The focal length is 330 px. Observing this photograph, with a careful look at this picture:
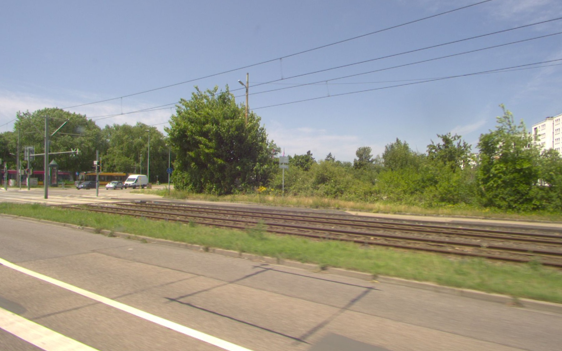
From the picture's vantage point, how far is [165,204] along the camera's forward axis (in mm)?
23708

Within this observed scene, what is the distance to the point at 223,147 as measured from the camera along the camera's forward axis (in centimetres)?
3027

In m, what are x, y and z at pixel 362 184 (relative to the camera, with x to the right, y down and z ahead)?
(5.99, 0.63, 24.44)

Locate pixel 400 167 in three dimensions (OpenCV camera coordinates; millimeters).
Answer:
(8953, -560, 24907)

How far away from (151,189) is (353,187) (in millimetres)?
26514

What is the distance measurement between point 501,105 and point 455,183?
16.3 feet

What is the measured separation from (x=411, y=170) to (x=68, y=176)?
77.5 metres

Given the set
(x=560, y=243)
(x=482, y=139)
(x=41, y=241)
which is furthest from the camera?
(x=482, y=139)

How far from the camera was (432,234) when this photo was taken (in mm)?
11466

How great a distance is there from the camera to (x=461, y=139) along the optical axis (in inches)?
1489

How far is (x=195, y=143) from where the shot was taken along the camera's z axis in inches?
1310

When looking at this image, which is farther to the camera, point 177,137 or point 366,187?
point 177,137

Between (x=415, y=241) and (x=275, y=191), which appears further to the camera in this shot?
(x=275, y=191)

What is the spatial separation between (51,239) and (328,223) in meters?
9.59

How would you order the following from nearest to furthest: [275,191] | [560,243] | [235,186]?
[560,243]
[275,191]
[235,186]

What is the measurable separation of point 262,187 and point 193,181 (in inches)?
410

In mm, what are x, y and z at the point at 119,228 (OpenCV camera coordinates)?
(-4900, 1549, 10200)

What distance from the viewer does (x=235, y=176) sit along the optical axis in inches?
1235

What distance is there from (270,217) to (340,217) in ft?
11.5

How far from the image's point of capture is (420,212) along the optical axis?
64.8 feet

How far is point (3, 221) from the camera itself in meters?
12.4

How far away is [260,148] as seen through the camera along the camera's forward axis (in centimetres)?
3038

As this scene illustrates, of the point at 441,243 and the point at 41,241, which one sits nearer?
the point at 41,241
